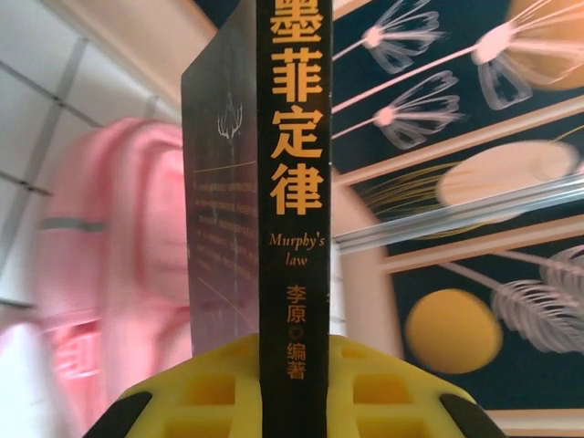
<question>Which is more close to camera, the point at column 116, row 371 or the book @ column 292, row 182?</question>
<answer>the book @ column 292, row 182</answer>
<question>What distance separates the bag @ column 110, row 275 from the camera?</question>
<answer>approximately 29.3 cm</answer>
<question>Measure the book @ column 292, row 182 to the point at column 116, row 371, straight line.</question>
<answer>approximately 28.9 cm</answer>
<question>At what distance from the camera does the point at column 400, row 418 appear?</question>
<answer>approximately 5.8 cm</answer>
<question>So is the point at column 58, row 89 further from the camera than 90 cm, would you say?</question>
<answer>nope</answer>
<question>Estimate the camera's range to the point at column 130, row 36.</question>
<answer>approximately 43.6 cm</answer>
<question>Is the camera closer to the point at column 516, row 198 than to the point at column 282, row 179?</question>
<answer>nope</answer>
